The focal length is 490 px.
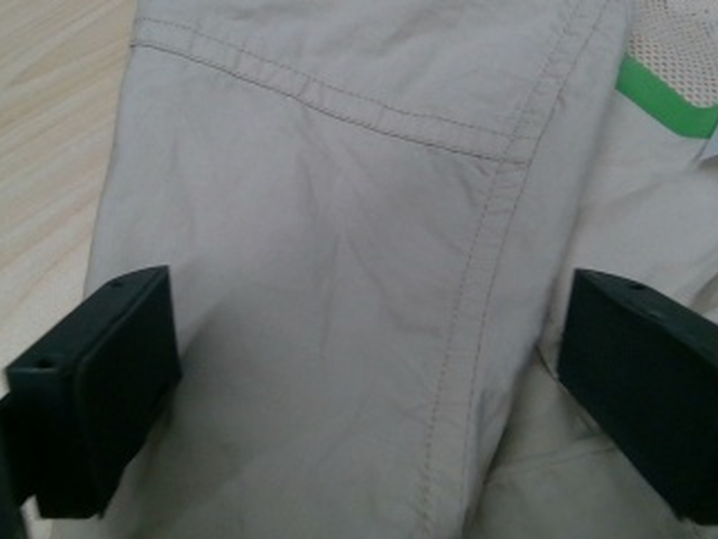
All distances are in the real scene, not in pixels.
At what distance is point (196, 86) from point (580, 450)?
12.4cm

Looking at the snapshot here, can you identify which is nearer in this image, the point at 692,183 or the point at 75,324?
the point at 75,324

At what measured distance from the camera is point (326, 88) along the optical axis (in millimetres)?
130

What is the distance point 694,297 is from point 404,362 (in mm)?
68

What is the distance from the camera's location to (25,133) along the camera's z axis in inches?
5.31

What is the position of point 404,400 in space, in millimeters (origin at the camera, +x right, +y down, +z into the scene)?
(8, 24, 88)

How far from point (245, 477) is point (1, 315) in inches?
3.08

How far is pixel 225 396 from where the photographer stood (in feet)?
0.297

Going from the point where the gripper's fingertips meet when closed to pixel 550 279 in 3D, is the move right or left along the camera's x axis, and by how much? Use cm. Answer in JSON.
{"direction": "right", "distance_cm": 3.6}

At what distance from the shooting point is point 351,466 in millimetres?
84

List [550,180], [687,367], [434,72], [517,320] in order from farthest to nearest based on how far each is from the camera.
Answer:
[434,72]
[550,180]
[517,320]
[687,367]

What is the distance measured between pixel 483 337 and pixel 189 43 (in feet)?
0.377

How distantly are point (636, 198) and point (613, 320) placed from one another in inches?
2.24

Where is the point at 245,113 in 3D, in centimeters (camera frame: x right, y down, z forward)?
(-3.0, -4.1, 12.5)

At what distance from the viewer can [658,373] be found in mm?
71

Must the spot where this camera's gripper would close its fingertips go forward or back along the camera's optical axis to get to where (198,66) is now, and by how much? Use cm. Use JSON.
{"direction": "forward", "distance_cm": 2.1}

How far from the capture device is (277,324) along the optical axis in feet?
0.312

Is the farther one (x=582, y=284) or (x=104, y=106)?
(x=104, y=106)

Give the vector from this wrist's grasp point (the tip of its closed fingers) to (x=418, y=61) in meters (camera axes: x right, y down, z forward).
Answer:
(0.015, -0.065, 0.022)

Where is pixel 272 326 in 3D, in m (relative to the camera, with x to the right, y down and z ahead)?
(-0.017, 0.011, 0.095)

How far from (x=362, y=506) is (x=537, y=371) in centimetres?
4.0

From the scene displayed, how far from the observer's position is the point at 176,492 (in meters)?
0.086

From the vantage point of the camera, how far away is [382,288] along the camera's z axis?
9.8 cm

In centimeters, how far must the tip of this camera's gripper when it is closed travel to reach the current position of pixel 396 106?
5.2

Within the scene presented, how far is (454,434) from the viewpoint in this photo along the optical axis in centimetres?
8.4

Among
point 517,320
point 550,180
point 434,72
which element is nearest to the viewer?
point 517,320

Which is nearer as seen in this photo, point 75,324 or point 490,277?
point 75,324
